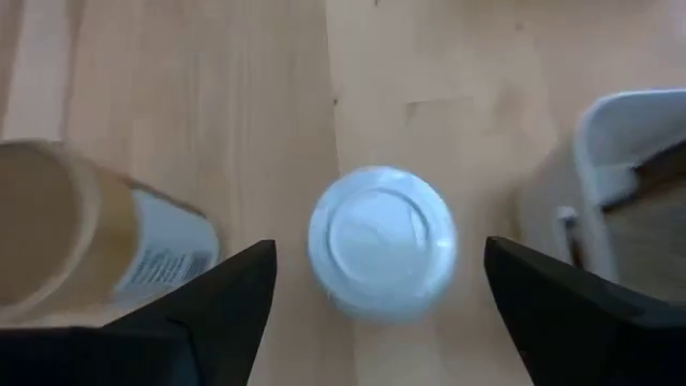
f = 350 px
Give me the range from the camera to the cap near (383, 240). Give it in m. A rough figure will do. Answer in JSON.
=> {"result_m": 0.10}
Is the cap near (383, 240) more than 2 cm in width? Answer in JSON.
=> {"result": true}
